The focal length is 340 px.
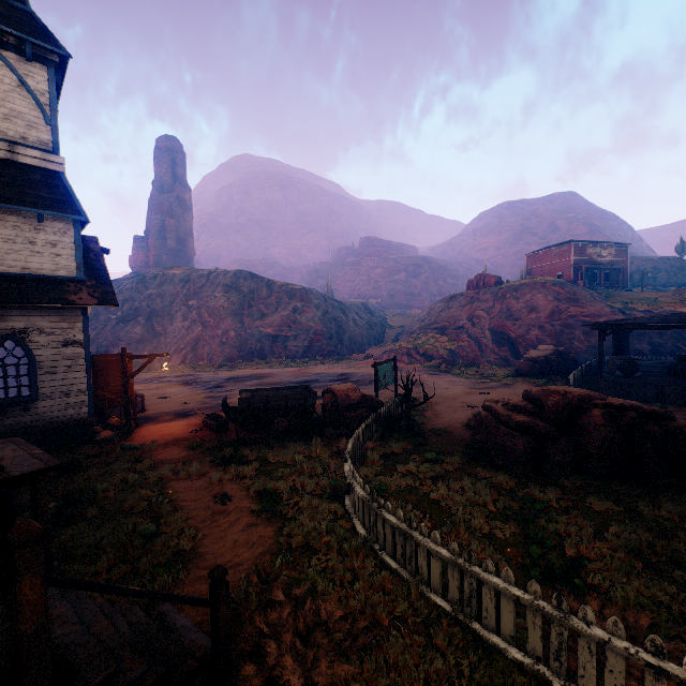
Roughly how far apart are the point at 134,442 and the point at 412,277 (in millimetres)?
67832

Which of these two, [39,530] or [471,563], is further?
[471,563]

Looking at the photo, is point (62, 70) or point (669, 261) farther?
point (669, 261)

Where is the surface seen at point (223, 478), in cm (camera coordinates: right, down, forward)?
(-314, 356, 900)

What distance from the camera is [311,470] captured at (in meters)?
9.30

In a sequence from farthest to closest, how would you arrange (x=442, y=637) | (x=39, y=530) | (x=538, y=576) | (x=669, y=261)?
(x=669, y=261)
(x=538, y=576)
(x=442, y=637)
(x=39, y=530)

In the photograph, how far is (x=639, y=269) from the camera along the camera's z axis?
6050cm

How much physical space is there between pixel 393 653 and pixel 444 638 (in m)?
0.76

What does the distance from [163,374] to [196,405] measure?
16.5 metres

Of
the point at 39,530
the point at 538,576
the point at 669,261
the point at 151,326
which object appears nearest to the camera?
the point at 39,530

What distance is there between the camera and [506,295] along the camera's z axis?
36250mm

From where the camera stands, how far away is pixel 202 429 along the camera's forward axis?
1371 centimetres

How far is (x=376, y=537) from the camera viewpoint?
5988 mm

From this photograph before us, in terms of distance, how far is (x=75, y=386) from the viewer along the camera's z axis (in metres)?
11.9

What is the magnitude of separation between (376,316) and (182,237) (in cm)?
4260

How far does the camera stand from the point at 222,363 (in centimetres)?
3747

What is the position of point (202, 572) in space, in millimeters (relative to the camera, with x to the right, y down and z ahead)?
(-2251, 3671, 5477)

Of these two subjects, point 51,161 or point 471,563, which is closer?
point 471,563

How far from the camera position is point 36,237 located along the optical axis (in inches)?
442

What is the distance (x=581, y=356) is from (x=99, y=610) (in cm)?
3432

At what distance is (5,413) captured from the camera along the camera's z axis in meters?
10.7

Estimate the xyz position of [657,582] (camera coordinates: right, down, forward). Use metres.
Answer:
(4.64, 3.53, 5.05)

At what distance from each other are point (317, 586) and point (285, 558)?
2.73 ft
